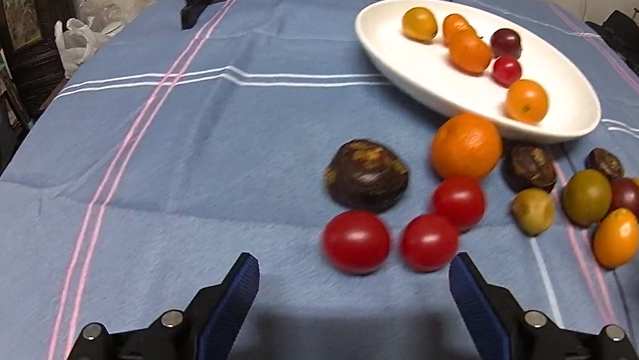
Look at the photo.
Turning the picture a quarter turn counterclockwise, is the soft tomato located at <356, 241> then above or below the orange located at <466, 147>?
Below
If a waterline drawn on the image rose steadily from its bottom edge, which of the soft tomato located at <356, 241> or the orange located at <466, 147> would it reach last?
The orange
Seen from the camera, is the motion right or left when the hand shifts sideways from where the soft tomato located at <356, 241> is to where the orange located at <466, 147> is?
Right
